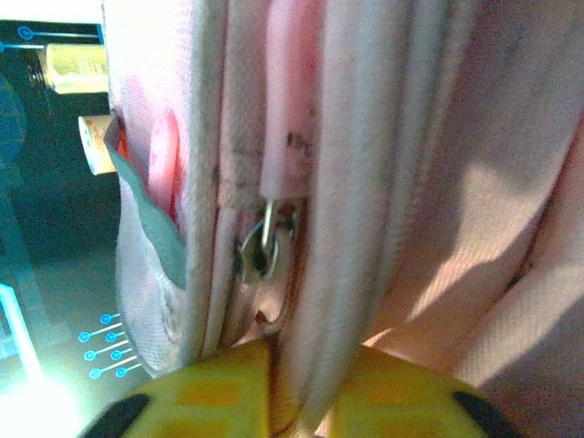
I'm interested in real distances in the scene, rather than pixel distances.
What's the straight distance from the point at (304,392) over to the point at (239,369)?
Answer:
1.4 cm.
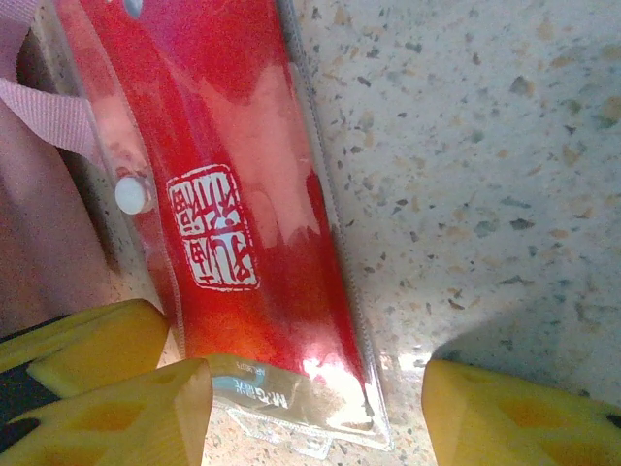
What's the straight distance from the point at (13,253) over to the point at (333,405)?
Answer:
12.5 cm.
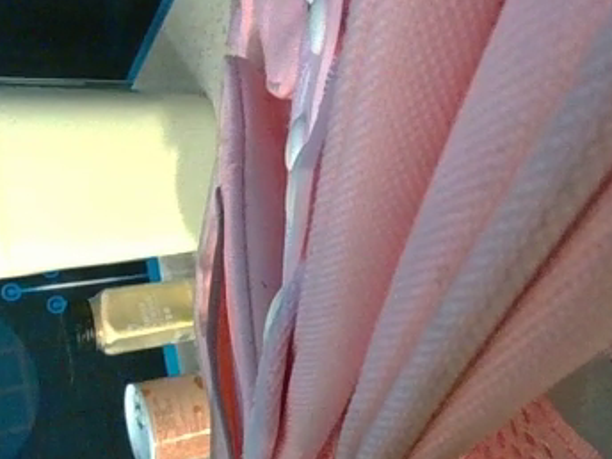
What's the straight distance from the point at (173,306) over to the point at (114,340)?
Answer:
5.1 cm.
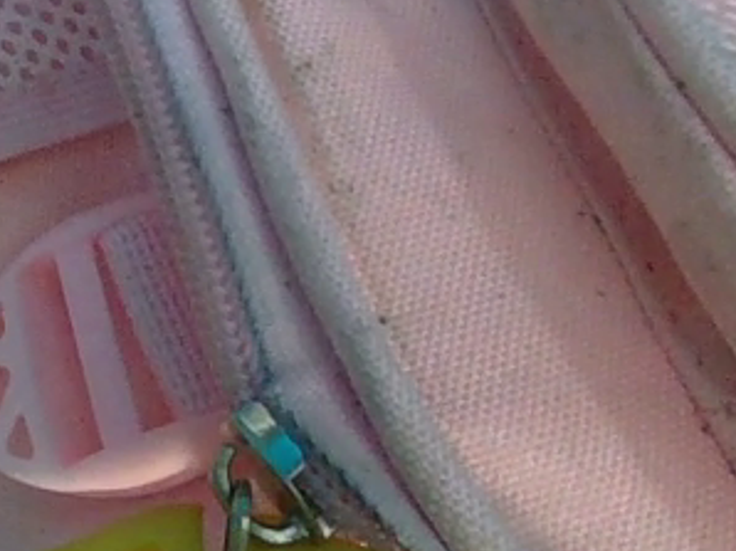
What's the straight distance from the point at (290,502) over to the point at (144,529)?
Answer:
1.3 cm.
